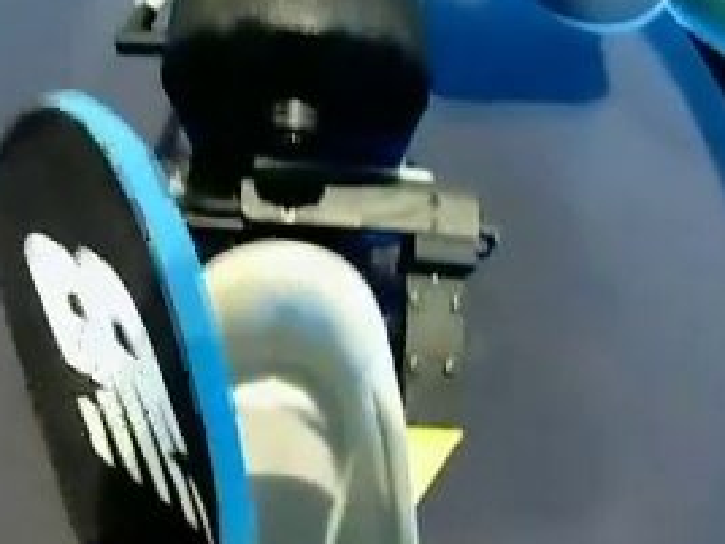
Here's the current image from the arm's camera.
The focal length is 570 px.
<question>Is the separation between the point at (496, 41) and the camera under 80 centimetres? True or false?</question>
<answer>True.</answer>
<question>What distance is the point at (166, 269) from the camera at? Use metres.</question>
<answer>0.07</answer>
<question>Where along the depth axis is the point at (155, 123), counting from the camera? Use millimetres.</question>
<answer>280</answer>
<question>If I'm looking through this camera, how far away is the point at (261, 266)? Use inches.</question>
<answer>5</answer>
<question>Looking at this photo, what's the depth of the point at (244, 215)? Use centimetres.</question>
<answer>17</answer>
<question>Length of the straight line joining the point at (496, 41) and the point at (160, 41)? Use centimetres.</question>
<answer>25</answer>
